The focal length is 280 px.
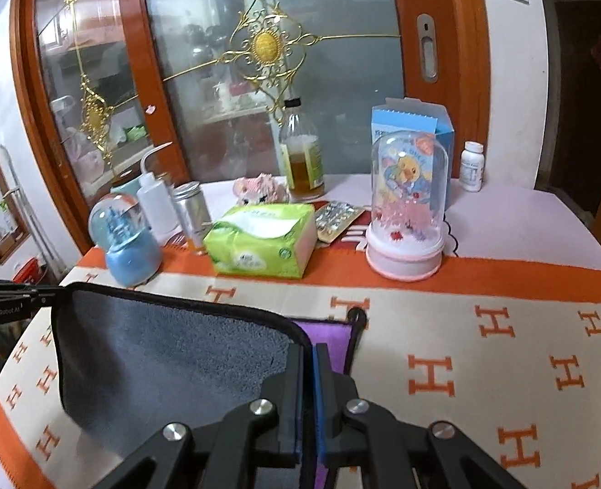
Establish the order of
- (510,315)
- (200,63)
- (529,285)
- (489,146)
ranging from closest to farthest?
1. (510,315)
2. (529,285)
3. (489,146)
4. (200,63)

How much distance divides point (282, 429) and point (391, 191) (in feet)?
0.915

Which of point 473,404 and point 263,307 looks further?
point 263,307

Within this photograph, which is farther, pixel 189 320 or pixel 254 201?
pixel 254 201

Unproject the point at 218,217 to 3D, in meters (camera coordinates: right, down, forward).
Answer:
(-0.169, -0.059, 0.560)

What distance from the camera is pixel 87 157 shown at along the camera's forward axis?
3.235ft

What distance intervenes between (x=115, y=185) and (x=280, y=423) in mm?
636

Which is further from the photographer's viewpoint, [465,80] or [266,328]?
[465,80]

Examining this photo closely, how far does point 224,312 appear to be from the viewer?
0.481 ft

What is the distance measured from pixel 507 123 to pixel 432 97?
0.607 ft

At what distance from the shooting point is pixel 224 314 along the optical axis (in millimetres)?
146

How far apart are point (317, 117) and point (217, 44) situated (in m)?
0.324

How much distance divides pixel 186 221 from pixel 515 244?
0.537m

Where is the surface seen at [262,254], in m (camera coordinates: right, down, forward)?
(-0.047, 0.012, 0.345)

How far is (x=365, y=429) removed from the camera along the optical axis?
6.0 cm

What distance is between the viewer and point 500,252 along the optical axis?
34.6 cm

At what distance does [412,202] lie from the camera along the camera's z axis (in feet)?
0.959

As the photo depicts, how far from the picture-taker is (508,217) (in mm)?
419

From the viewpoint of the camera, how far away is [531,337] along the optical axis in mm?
224

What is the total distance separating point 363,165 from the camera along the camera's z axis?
0.672 meters

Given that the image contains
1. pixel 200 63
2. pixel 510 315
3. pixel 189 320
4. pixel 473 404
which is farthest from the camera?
pixel 200 63

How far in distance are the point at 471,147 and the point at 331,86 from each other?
1.094ft

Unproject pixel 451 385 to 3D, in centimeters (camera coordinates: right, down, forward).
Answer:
(14.3, 12.9, 21.0)
